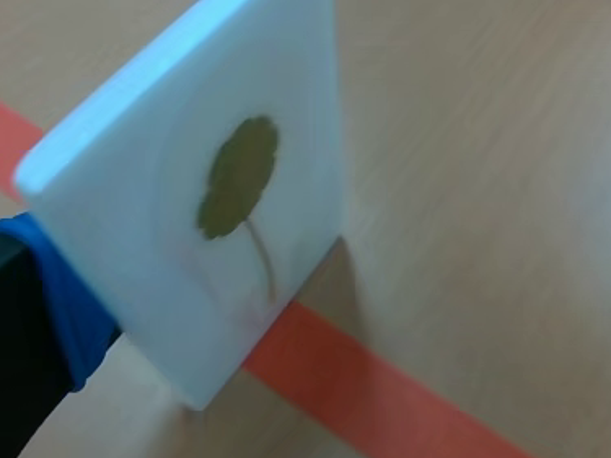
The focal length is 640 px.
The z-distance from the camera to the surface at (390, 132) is 18cm.
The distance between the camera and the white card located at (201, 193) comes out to 10cm.
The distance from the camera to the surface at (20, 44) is 20cm.
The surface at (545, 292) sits 15cm from the camera.
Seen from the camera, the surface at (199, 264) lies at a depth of 11cm.
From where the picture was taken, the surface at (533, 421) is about 14cm away.
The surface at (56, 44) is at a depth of 20cm.
